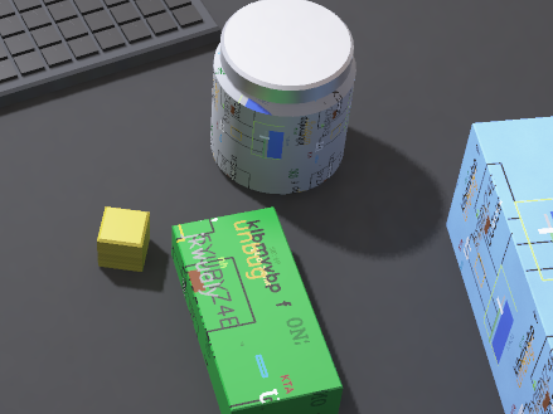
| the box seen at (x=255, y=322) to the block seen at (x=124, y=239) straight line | 95 mm |
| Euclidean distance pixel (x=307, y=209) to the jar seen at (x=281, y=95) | 93 mm |
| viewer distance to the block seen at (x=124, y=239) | 804 mm |
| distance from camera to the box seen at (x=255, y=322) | 770 mm |
